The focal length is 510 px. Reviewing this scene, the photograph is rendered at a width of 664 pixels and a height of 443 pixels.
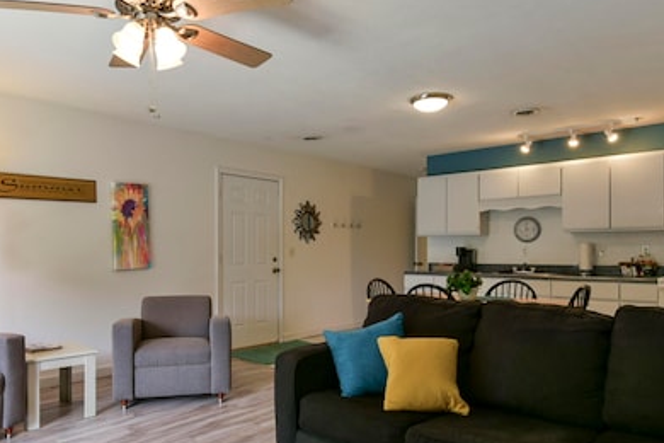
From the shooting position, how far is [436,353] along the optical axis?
7.82 feet

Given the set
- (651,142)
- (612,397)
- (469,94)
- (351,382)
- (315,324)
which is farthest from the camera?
(315,324)

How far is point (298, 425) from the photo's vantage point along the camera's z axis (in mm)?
2435

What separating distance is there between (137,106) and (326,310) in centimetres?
367

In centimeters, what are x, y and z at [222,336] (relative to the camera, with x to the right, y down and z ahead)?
(-85, 89, 386)

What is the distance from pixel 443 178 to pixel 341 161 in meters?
1.40

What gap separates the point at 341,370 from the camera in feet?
8.26

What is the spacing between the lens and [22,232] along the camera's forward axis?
4.11 m

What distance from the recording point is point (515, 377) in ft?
7.53

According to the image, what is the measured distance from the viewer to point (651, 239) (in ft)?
17.8

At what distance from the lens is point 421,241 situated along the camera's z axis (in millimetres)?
8790

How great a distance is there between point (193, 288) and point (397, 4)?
3599mm

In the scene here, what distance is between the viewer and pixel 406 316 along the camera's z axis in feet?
9.21

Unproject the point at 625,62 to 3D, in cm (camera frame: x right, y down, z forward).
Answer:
(190, -101, 354)

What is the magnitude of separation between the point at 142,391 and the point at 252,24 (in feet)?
8.61

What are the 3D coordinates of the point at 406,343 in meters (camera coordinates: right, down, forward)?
(0.35, 0.59, 2.44)

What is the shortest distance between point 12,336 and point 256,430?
166 cm

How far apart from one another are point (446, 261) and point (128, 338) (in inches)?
175

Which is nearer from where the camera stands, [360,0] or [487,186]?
[360,0]

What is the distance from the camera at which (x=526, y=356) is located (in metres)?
2.30

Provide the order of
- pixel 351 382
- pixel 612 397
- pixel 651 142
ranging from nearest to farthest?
pixel 612 397
pixel 351 382
pixel 651 142

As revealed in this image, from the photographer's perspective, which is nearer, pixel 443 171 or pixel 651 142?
pixel 651 142

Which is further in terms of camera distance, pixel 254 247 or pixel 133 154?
pixel 254 247
